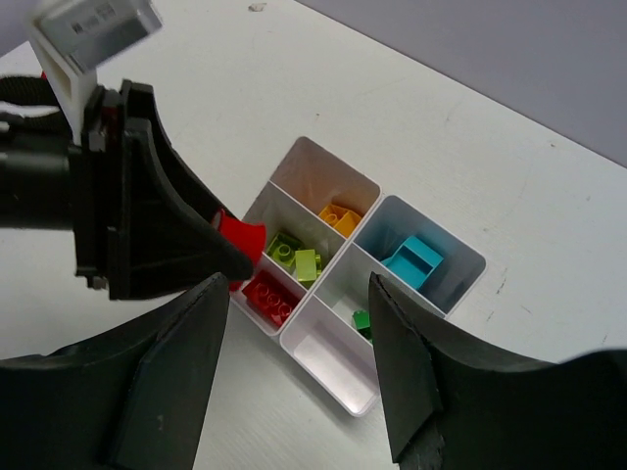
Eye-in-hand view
So how far away from us is the white six-compartment container tray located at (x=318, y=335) in this picture, in mm? No need to be exact. -> 394
Does aligning the hand with the small green lego located at (x=284, y=247) involve moving right? Reply YES or NO. -> NO
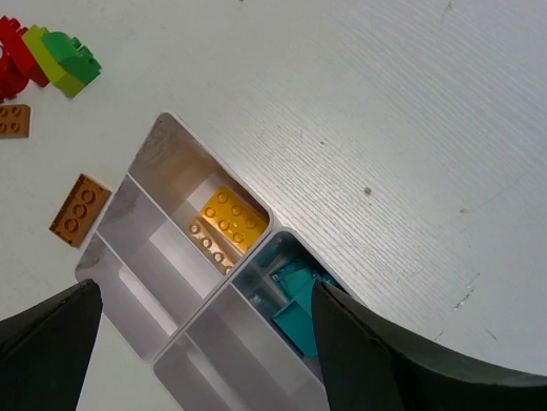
So how far away from us is the green-yellow lego located at (x=60, y=78) in this picture, in mm? No need to be exact. -> 379
Does aligning the hand with the green-yellow lego located at (x=60, y=78) involve moving right? Reply YES or NO. -> NO
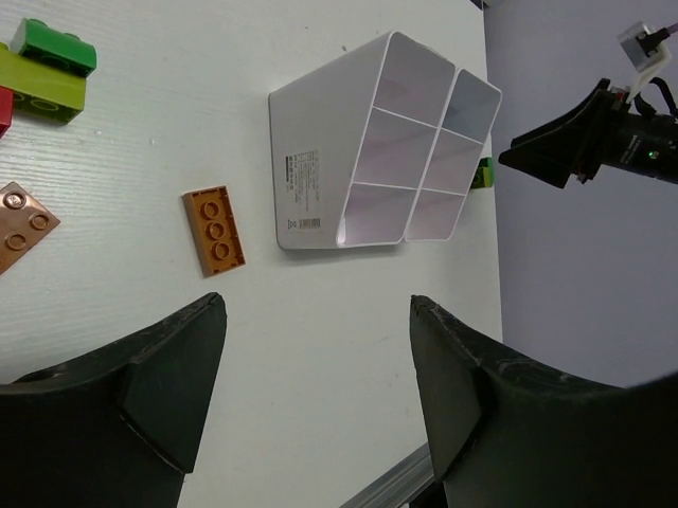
So how far away from us is the green brick located at (x=57, y=50) in this picture, in mm? No need to be exact. -> 211
Does aligning the hand with the yellow-green brick located at (x=48, y=92) involve moving right? Reply YES or NO. -> NO
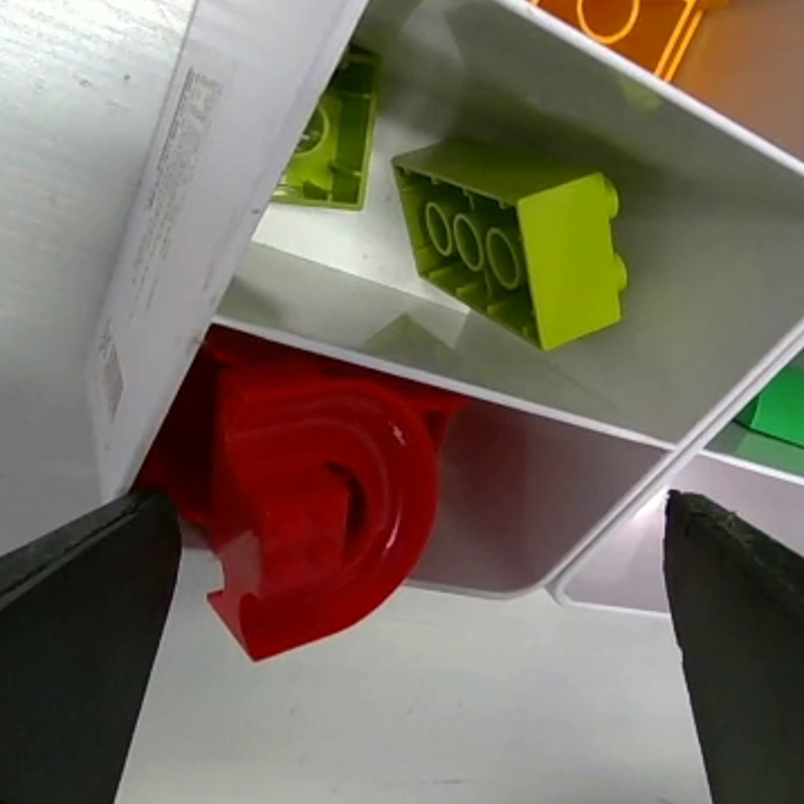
So how far away from us is the small green lego located at (x=506, y=225) in this picture, in mm? No need to be exact. -> 178
Does aligning the hand with the small green lego located at (x=506, y=225) involve moving right? Reply YES or NO. -> YES
